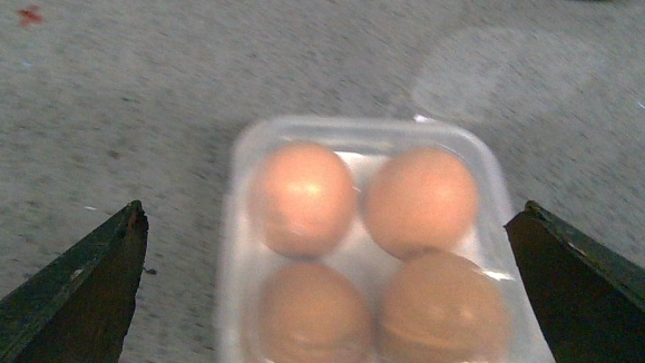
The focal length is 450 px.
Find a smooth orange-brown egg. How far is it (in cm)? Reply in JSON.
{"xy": [302, 193], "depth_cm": 14.6}
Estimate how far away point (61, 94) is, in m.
0.227
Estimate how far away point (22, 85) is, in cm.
22.7
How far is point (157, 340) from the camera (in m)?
0.167
